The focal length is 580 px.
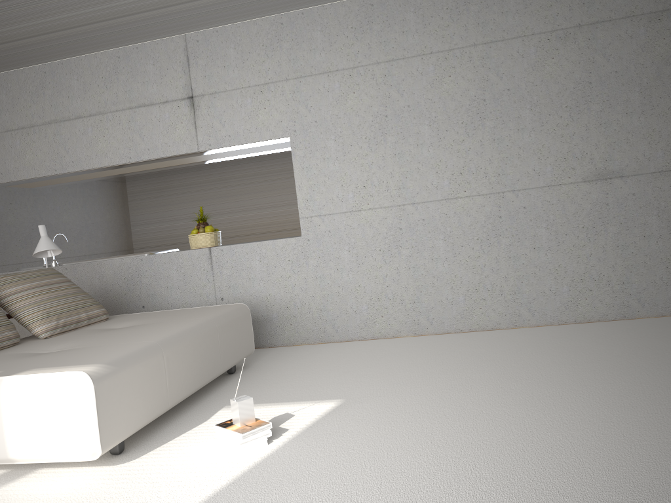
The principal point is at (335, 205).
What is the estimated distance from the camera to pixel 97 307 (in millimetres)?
4797

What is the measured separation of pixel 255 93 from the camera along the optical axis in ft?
18.3

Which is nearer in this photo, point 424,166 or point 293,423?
point 293,423

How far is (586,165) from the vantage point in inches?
193

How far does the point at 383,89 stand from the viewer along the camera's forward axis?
5.30 meters

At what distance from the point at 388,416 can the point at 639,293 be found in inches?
110

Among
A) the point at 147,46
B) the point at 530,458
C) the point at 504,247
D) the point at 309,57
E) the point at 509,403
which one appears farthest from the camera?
the point at 147,46

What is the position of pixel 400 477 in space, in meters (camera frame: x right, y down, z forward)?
(0.27, 1.14, 2.42)

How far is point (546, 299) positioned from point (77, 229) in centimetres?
707

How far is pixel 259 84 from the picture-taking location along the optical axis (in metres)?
5.56

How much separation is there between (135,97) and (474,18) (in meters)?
3.37

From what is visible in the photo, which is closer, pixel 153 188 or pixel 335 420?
pixel 335 420

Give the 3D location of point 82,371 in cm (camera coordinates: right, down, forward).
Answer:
(-126, 82, 288)

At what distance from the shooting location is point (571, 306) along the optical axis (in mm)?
4928

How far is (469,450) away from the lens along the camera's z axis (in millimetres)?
2607

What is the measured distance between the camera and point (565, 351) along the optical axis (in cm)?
407

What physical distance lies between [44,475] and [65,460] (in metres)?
0.18

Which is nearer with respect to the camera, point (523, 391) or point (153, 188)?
point (523, 391)

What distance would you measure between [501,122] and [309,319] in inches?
98.2

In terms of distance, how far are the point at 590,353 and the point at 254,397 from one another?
2.29 metres

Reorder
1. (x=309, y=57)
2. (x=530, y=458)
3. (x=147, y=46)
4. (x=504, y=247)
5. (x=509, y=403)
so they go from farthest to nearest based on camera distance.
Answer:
(x=147, y=46) > (x=309, y=57) > (x=504, y=247) > (x=509, y=403) > (x=530, y=458)

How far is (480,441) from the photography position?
8.84ft

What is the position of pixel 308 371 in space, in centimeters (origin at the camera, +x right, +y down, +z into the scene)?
(-21, 127, 440)
